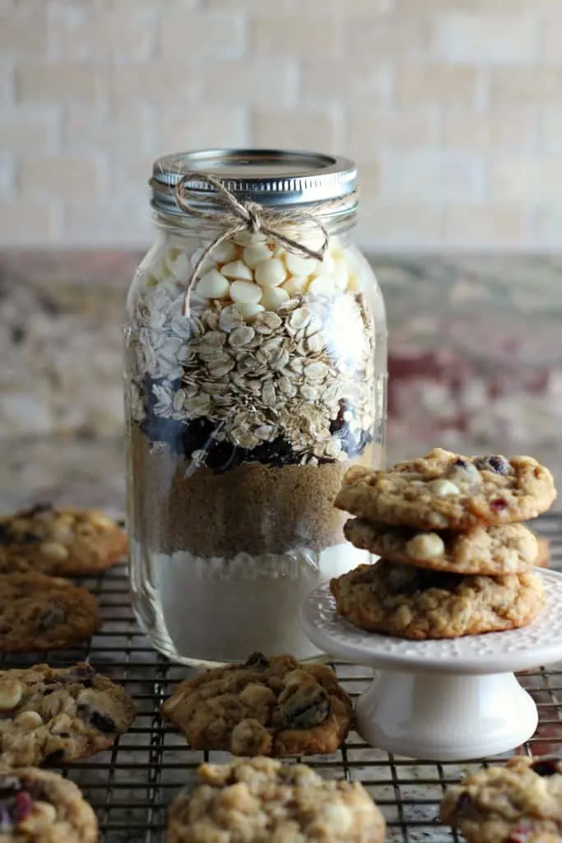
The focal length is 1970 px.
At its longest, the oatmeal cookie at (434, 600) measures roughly 3 inches.
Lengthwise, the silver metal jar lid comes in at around 3 inches.
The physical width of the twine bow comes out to 2 inches.
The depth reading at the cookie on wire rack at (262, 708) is 26 inches.
